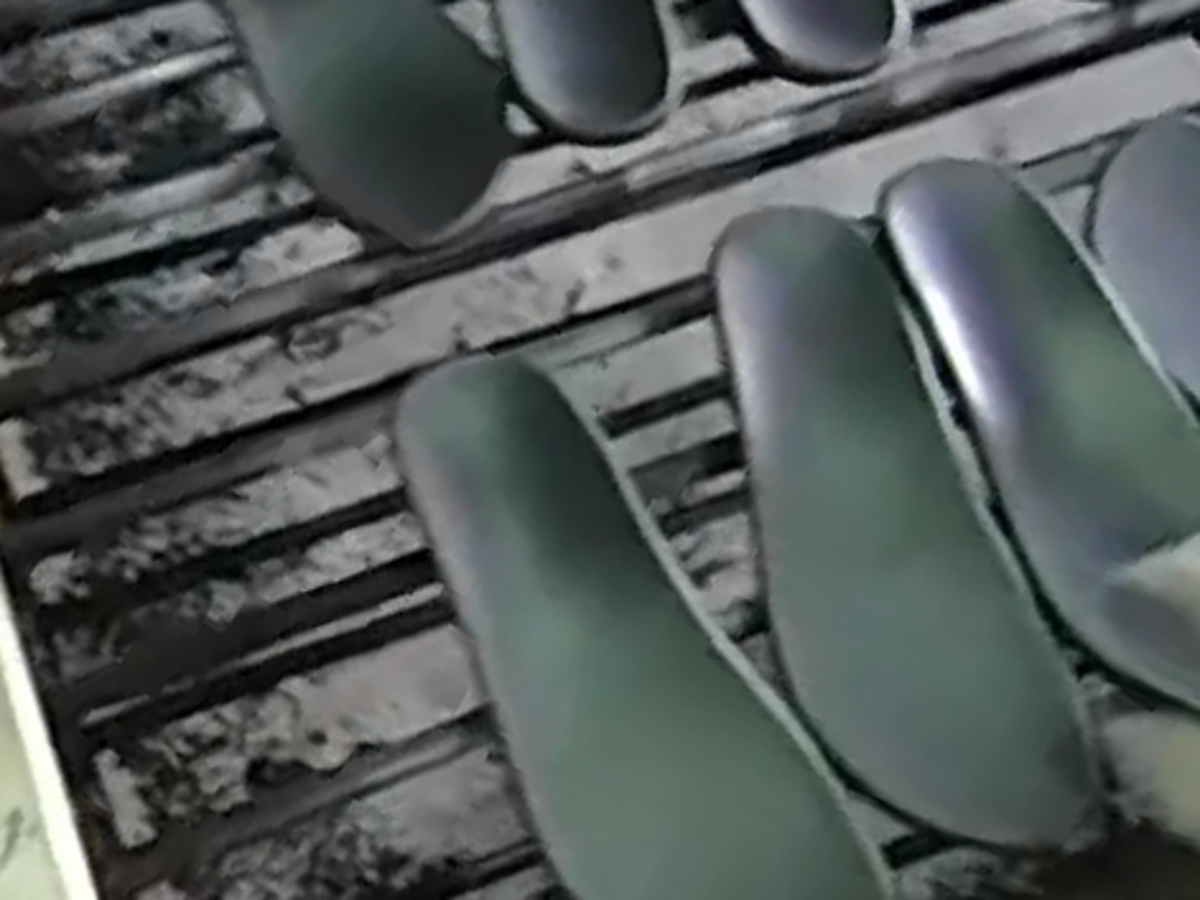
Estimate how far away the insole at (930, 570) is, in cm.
65.2
